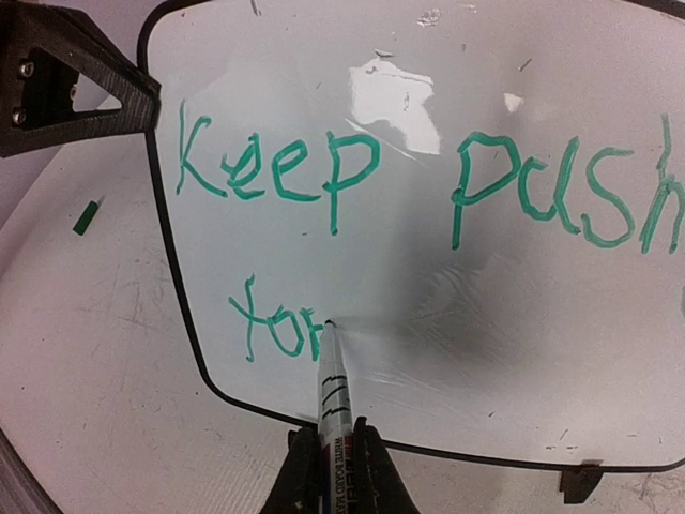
does point 118,94 exceed 300 millimeters in distance from the camera Nope.
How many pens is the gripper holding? The gripper is holding one pen.
what is distance of the whiteboard at 514,354 to the camera
Report lengths in mm. Digits only. 129
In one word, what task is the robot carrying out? Writing
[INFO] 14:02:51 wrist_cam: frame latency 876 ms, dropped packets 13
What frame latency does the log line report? 876 ms
Depth to the white marker at 334,397, please. Report lengths in mm. Digits only. 104
quick check: point 593,231 or point 350,337 closer to cam? point 593,231
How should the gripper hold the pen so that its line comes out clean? Grip it firmly by the barrel and keep the tip pressed lightly and evenly on the surface.
